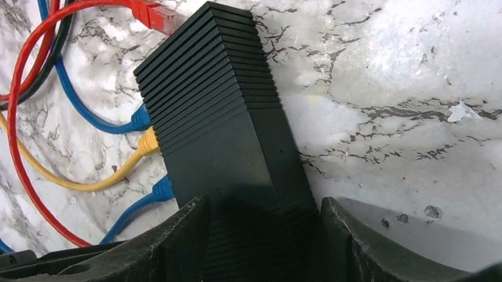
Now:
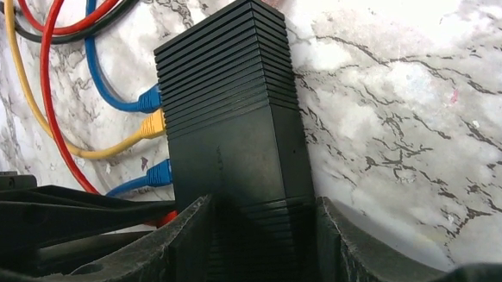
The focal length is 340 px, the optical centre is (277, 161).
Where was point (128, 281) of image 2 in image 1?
on the gripper
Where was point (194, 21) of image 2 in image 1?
[110, 36]
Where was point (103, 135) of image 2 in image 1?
[81, 168]
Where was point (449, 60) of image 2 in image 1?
out of view
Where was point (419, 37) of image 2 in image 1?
out of view
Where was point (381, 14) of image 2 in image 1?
out of view
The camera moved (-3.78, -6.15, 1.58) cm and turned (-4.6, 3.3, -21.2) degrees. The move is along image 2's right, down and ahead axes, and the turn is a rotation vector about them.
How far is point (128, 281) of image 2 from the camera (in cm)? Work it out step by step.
In image 1: it moves with the camera, so can't triangulate
Depth: about 6.5 cm
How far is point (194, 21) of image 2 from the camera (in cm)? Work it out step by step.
In image 1: (110, 36)
Lens distortion: small
Corrected for the turn = (110, 36) rotated by (4.6, -3.3, 21.2) degrees = (144, -60)
Shift in y = -60 - 21 = -81 px
Pixels from centre = -60 - 161 = -221 px
Depth = (focal length * move down - pixels from centre * move ahead) / shift = (340 * (-6.15) - (-221) * 1.58) / (-81) = (-2091 - (-349.18)) / (-81) = -1741.82 / (-81) = 21.5 cm
